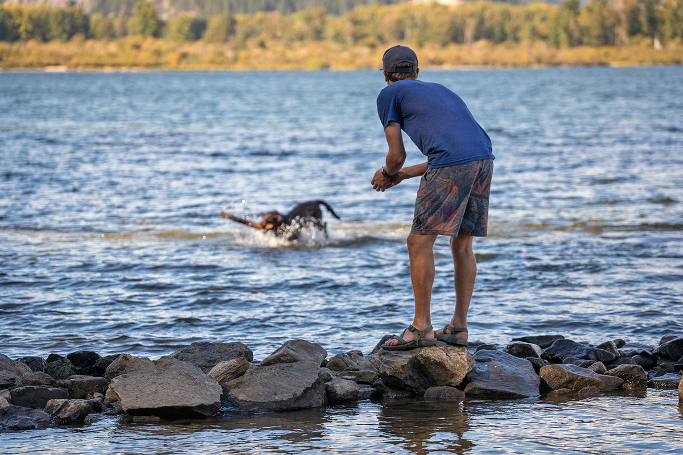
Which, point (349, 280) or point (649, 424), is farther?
point (349, 280)

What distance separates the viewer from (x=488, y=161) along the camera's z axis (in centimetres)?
1152

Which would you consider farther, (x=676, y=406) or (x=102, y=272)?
(x=102, y=272)

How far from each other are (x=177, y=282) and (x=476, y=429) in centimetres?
1051

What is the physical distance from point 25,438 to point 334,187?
97.0 feet

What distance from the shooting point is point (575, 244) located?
975 inches

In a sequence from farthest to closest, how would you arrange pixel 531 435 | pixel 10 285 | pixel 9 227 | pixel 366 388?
pixel 9 227
pixel 10 285
pixel 366 388
pixel 531 435

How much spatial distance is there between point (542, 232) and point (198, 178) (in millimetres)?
17248

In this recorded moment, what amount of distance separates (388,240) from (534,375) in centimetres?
1434

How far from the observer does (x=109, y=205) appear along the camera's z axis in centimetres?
3400

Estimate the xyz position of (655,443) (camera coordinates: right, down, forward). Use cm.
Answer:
(183, 126, 957)

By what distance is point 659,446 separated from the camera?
9.48 m

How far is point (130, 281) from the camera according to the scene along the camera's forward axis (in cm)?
2036

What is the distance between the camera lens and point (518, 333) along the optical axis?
1576 centimetres

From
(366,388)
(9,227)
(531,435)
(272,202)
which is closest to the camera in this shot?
(531,435)

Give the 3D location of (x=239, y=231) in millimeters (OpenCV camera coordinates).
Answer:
(-1771, 74, 28641)

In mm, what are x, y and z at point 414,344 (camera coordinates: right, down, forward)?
(541, 870, 12156)

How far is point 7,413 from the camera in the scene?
432 inches

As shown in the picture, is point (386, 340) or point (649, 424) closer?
point (649, 424)

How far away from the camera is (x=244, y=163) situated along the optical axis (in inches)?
1978

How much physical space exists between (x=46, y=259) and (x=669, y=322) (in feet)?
33.5

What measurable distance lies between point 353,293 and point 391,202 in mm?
15925

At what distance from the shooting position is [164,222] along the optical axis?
99.6 feet
